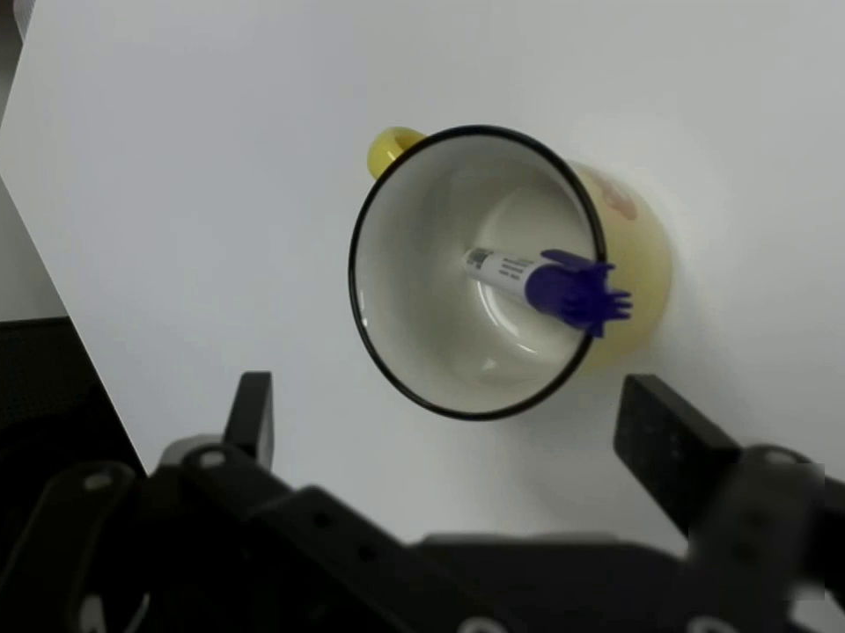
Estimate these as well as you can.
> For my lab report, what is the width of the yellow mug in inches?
4.8
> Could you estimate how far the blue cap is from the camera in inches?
7.3
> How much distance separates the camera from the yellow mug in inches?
10.2
